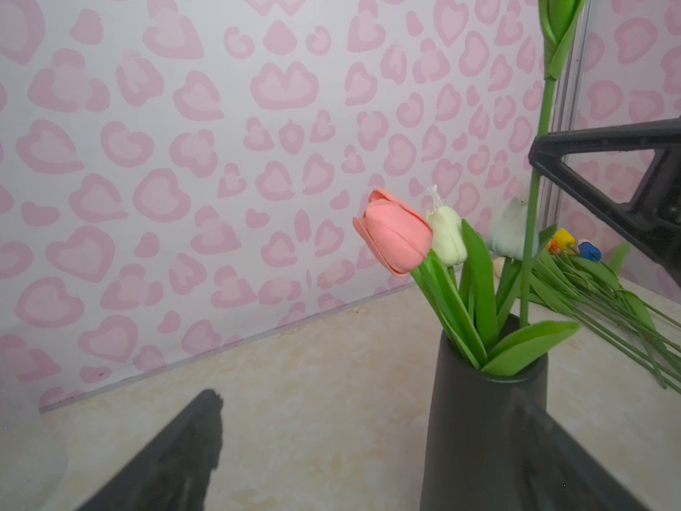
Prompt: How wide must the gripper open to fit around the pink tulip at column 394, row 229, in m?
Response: 0.041

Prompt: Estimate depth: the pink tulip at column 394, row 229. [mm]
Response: 186

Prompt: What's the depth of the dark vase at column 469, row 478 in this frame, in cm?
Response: 24.0

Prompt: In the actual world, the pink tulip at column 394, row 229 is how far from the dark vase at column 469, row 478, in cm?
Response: 18.4

